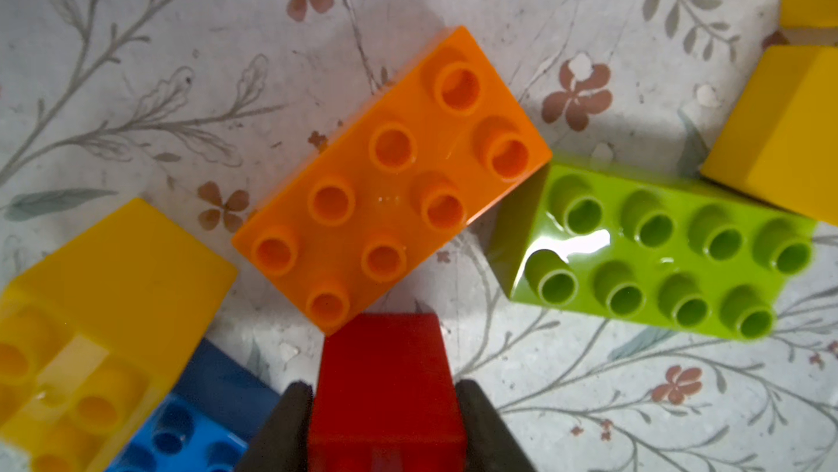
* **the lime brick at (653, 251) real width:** 3.2cm
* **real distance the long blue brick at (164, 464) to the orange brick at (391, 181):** 9.2cm
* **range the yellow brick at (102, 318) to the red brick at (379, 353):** 5.7cm
